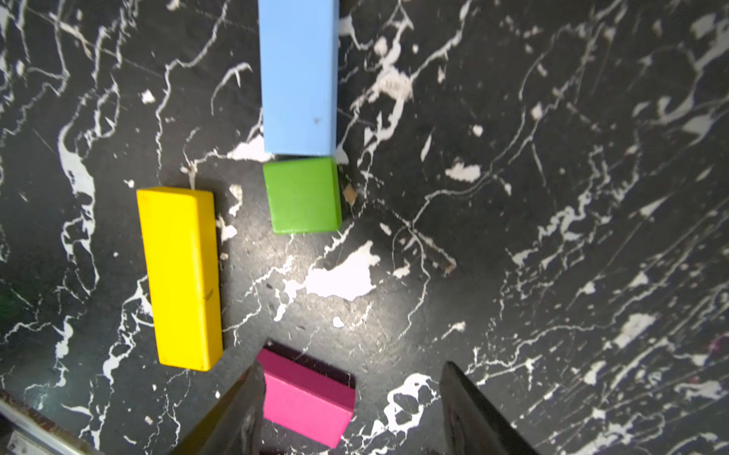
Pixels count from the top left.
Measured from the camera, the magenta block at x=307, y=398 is 136 mm away.
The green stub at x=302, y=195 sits 111 mm from the camera.
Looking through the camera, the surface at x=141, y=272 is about 145 mm away.
